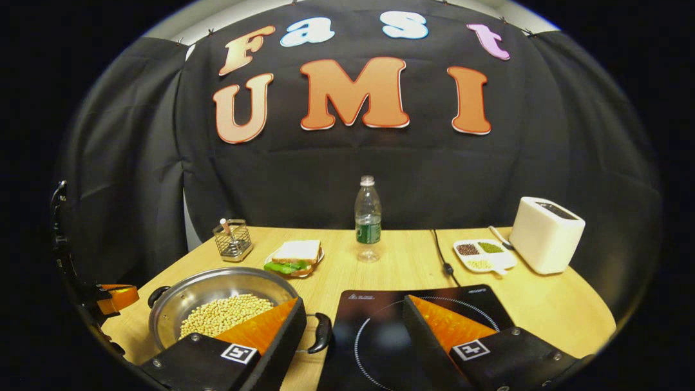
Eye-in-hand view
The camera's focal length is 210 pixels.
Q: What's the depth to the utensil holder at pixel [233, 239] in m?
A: about 0.507 metres
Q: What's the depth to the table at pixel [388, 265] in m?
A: about 0.482 metres
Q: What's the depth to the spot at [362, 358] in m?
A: about 0.180 metres
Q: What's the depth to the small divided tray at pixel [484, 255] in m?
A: about 0.433 metres
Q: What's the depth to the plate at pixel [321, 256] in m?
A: about 0.530 metres
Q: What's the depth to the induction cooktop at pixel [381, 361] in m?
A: about 0.171 metres
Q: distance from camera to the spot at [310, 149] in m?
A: about 0.693 metres
